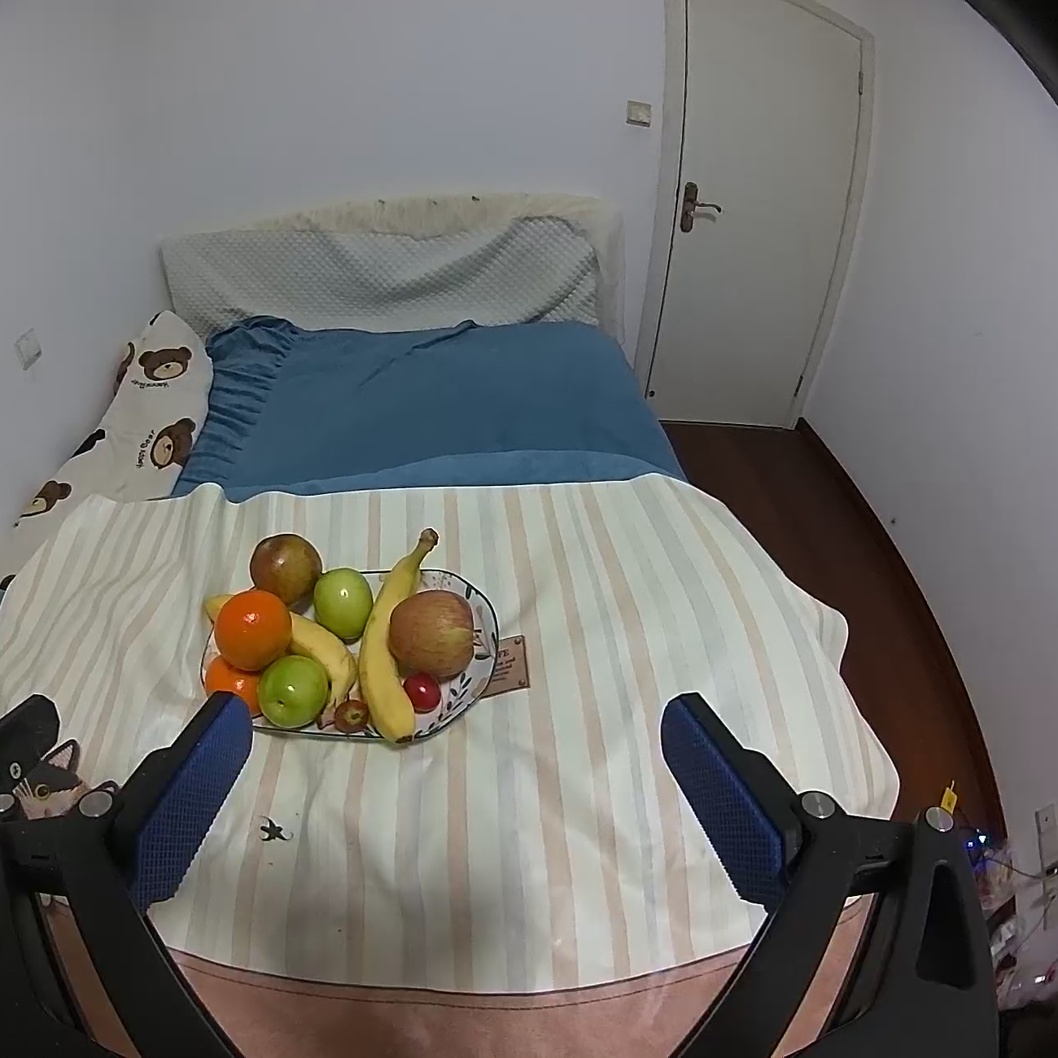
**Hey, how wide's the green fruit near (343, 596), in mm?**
51 mm

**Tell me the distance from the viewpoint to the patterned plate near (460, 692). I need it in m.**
0.374 m

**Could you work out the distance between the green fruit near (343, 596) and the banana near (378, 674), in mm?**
78 mm

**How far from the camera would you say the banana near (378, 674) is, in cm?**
36.1 cm

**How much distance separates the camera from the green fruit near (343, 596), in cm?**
40.6 cm

